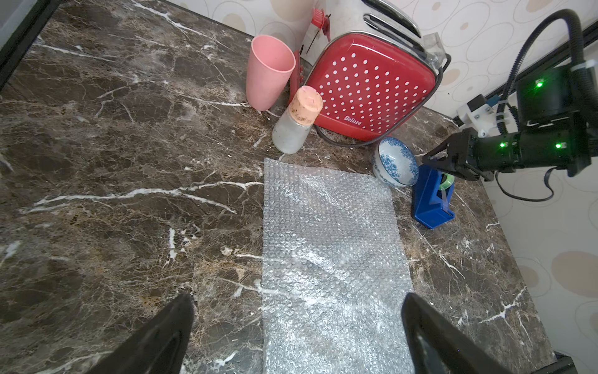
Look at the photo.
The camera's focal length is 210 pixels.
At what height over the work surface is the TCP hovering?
~9.0 inches
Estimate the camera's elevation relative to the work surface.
~12.9 inches
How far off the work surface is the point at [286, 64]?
~3.5 inches
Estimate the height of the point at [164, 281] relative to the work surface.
~0.0 inches
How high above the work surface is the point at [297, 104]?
~4.1 inches
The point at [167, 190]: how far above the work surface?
~0.0 inches
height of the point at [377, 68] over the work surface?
~6.4 inches
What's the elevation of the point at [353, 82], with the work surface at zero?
~4.9 inches
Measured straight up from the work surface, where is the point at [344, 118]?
~1.9 inches
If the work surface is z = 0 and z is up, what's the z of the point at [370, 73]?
~5.9 inches
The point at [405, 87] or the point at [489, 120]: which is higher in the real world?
the point at [489, 120]
